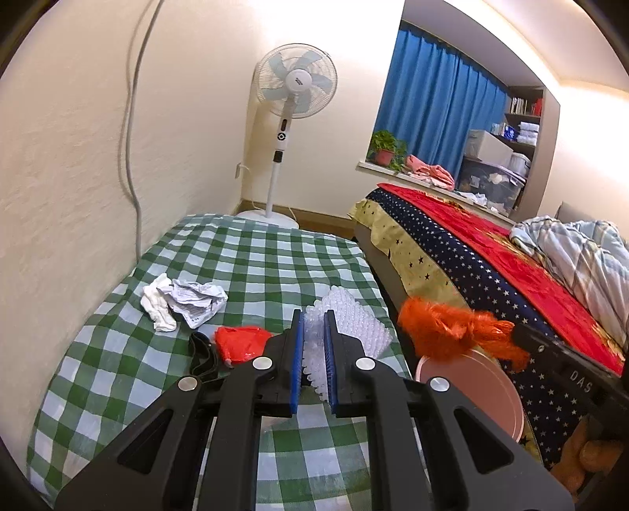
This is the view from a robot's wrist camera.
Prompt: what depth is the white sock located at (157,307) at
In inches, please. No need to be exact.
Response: 11 inches

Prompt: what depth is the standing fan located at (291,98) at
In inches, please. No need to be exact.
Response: 42 inches

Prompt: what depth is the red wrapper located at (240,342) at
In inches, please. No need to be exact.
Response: 10 inches

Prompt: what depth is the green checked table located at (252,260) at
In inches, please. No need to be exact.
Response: 19 inches

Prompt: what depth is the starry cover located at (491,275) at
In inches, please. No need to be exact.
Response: 17 inches

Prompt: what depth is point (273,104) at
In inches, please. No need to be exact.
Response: 43 inches

